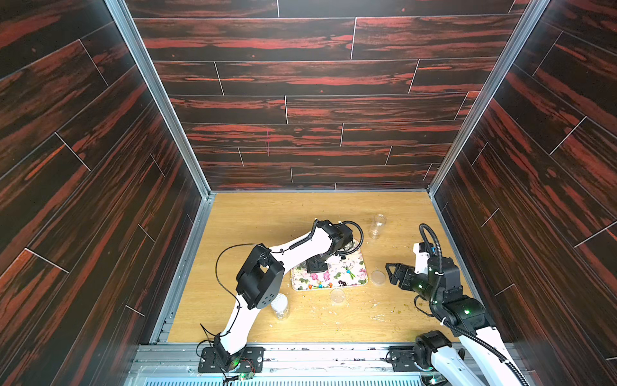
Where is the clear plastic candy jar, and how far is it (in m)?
(378, 221), 0.998 m
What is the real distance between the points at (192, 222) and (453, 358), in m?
1.126
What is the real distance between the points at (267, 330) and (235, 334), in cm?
23.7
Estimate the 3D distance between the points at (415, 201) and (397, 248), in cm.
31.1
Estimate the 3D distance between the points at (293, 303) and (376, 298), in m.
0.310
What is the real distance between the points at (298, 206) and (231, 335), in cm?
66.8
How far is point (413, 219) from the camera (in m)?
1.113
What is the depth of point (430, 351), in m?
0.636
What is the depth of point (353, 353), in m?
0.777
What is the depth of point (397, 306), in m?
0.859
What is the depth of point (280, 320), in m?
0.828
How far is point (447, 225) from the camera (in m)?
1.139
